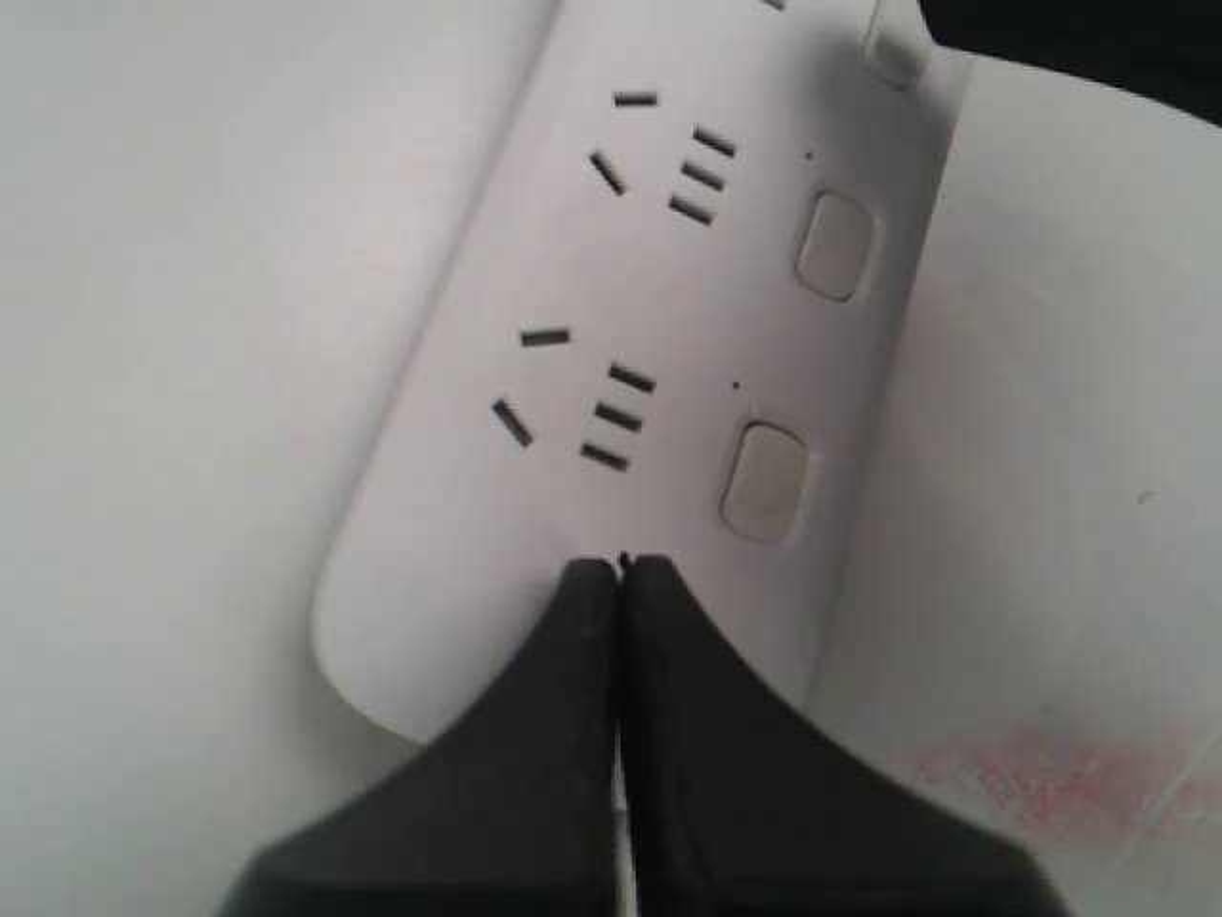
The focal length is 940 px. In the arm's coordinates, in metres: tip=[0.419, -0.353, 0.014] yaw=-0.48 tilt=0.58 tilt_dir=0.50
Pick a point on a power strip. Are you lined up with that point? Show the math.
Power strip: pixel (646, 373)
Spot straight below the gripper: (537, 633)
Error right in the picture ≈ 0.011 m
Error up in the picture ≈ 0.041 m
Picture right, in the arm's axes = (cos(yaw), sin(yaw)) = (cos(-0.48), sin(-0.48)) = (0.887, -0.462)
Picture up, in the arm's axes = (-sin(yaw), cos(yaw)) = (0.462, 0.887)
Move = error right × picture right + error up × picture up = 0.011 × (0.887, -0.462) + 0.041 × (0.462, 0.887) = (0.029, 0.031) m
Goal = tip + move = (0.419, -0.353) + (0.029, 0.031) = (0.448, -0.322) m
Distance to move = √(0.029² + 0.031²) = 0.042 m
Lined up (within 0.02 m)? 0.042 ≥ 0.02, so no
